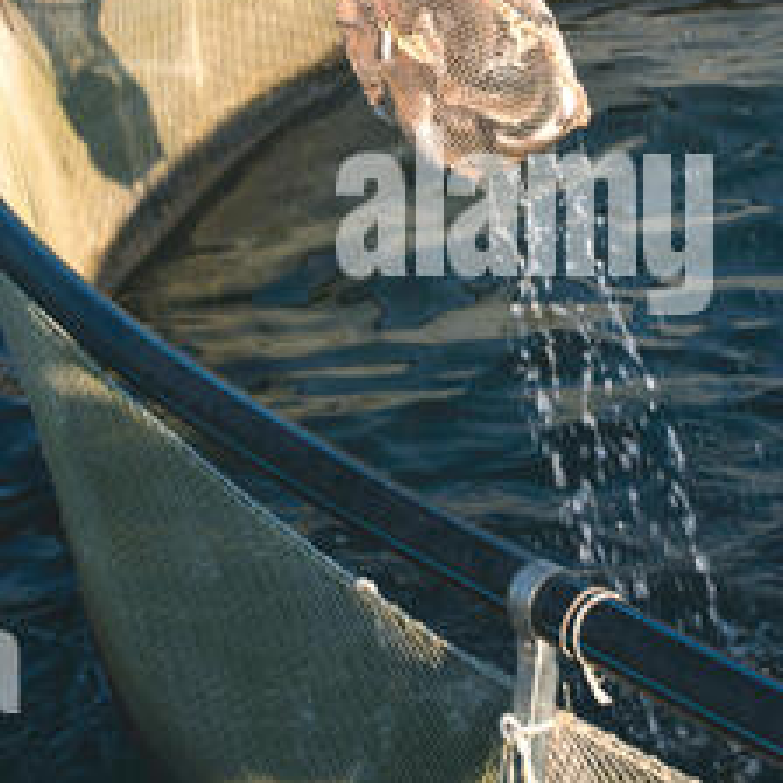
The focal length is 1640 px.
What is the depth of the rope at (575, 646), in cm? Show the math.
Edge pixels: (604, 586), (595, 703)
Real size ≈ 16.4 cm
Size in pixels = √((604 − 595)² + (703 − 586)²) = 117 px
Depth = focal length × real size ÷ size in pixels = 1640 × 16.4 ÷ 117 = 229.9 cm
